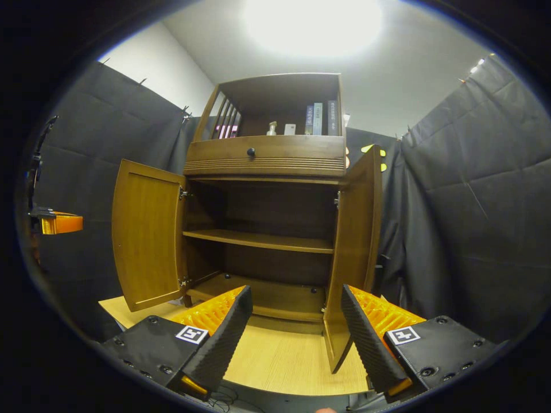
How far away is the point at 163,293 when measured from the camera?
0.505m

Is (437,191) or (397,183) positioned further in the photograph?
(397,183)

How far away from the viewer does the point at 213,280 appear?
0.776 metres

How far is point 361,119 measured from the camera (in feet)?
4.582

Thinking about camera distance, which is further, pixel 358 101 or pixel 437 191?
pixel 358 101

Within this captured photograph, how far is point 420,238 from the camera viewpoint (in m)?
0.854

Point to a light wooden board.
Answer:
(285,356)

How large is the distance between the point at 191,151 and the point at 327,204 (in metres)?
0.667

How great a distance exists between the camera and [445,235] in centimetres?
63.3

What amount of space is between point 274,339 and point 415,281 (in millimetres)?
893

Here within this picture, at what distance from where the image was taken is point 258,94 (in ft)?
2.586

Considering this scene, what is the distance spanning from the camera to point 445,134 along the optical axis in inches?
24.70

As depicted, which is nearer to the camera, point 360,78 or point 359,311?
point 359,311

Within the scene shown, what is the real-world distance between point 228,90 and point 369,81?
1390 millimetres

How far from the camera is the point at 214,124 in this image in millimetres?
750

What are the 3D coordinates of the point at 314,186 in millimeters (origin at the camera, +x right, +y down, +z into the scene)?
(124, -74, 572)

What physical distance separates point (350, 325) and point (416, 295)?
1.104m

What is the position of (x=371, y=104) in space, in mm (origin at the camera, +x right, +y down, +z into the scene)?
(881, -1140, 1340)
